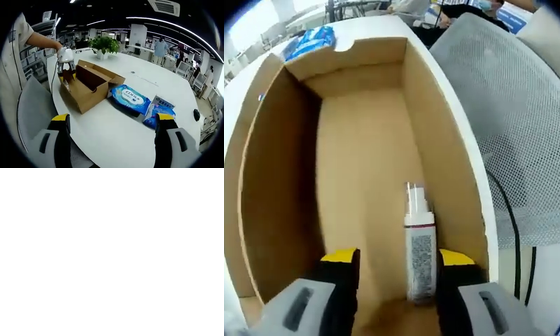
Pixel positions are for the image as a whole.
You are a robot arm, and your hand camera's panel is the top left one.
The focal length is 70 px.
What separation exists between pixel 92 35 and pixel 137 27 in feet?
12.978

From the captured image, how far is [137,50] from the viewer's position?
435.9cm

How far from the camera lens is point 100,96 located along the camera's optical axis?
1.011 ft

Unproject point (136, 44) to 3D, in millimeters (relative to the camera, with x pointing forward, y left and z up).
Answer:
(4751, -1764, 2783)

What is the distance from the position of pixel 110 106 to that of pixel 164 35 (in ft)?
22.300

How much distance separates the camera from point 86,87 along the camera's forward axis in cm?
40.4

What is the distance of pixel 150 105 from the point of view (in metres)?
0.266

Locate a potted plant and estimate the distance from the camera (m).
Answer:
[104, 44], 0.715 m

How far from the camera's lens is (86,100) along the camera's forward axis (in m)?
0.245

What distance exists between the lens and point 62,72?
0.340m

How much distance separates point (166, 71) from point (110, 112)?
35.13 inches

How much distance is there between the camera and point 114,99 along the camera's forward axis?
0.307m

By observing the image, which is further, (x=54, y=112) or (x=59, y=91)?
(x=59, y=91)

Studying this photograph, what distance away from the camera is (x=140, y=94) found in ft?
1.093

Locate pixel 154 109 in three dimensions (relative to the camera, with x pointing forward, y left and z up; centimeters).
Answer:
(23.7, -16.4, -10.4)

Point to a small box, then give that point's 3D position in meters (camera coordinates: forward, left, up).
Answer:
(162, 102), at (0.271, -0.231, -0.092)

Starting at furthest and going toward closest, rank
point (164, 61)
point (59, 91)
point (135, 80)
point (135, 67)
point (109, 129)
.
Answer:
point (164, 61), point (135, 67), point (135, 80), point (59, 91), point (109, 129)

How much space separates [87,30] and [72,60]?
6.827 metres

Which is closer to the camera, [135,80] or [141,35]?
[135,80]
